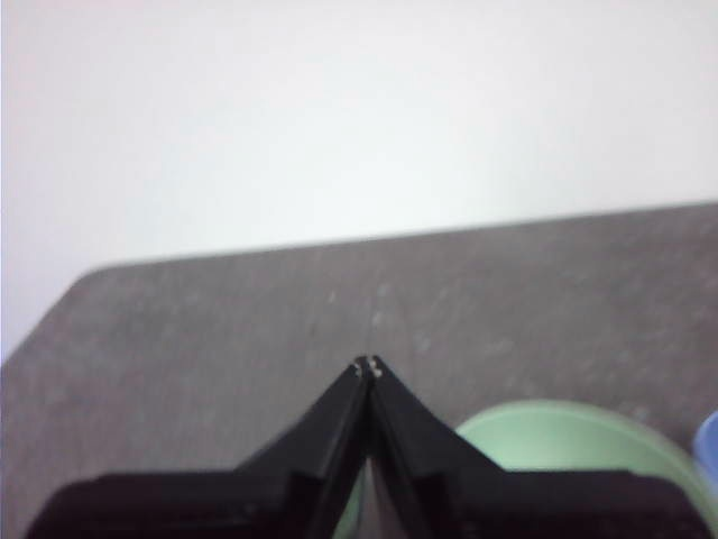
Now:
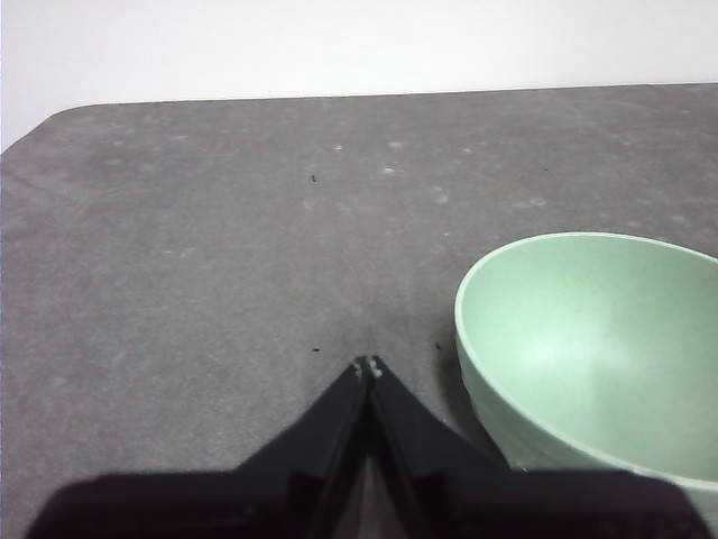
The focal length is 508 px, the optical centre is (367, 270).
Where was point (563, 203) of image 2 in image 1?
[526, 345]
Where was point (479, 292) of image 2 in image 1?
hidden
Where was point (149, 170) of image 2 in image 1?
[170, 332]
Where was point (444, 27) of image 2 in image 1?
[417, 182]
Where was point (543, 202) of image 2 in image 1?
[509, 345]
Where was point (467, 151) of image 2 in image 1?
[444, 293]
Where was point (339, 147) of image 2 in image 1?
[333, 297]
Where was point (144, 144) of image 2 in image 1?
[164, 304]
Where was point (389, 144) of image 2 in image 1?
[377, 290]
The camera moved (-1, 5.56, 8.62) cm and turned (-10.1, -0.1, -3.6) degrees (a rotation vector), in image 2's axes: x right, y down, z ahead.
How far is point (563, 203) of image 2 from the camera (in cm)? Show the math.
In image 1: (526, 345)
Lens distortion: small
Corrected for the turn = (526, 345) rotated by (10.1, 0.1, 3.6) degrees = (523, 265)
Parallax in y = 265 - 203 = 62 px
Pixels from centre = 265 - 270 = -5 px
Depth = (focal length × move down - pixels from centre × move ahead) / parallax = (508 × 5.56 - (-5) × 8.62) / 62 = (2824.48 - (-43.1)) / 62 = 2867.58 / 62 = 46.3 cm
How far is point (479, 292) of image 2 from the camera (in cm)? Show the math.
In image 1: hidden, so can't triangulate
Depth by eye ≈ 24.8 cm
